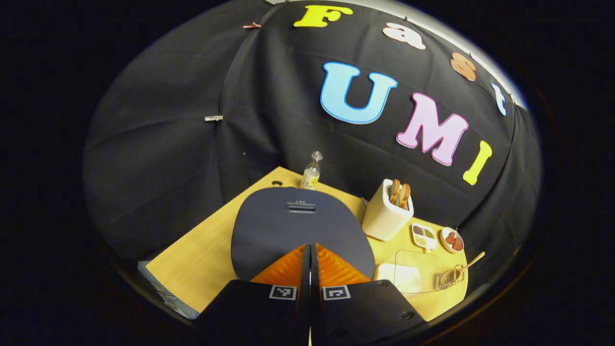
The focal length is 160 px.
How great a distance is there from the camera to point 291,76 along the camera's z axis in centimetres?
55.3

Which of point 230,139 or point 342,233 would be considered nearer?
point 342,233

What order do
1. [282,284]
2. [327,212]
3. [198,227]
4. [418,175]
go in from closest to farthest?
[282,284] < [327,212] < [198,227] < [418,175]

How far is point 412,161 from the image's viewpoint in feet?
1.835

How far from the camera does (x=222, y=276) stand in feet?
0.780

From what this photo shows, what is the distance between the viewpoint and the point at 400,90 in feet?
1.495

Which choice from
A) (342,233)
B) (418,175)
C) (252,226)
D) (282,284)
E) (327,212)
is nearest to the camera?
(282,284)

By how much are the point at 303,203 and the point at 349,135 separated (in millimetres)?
472

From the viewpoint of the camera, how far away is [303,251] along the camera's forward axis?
129 millimetres

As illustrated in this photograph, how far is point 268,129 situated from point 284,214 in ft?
1.944

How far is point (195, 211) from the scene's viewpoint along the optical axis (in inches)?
28.36

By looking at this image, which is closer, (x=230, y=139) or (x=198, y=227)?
(x=198, y=227)

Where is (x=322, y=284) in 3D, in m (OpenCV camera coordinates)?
(0.009, 0.082, 0.078)

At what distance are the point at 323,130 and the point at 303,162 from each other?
0.624 feet

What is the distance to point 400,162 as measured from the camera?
0.581 metres

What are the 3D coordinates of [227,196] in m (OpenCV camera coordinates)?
(-0.511, 0.146, 0.867)

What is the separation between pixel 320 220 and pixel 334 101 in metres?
0.557

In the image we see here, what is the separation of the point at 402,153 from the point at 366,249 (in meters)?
0.543

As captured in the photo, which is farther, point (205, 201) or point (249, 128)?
point (205, 201)

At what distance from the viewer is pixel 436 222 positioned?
0.598 metres

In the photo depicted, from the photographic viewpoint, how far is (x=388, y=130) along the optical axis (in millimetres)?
551

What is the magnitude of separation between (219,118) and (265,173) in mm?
429

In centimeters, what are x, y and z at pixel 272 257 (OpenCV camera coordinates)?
(-4.3, 10.7, 15.1)
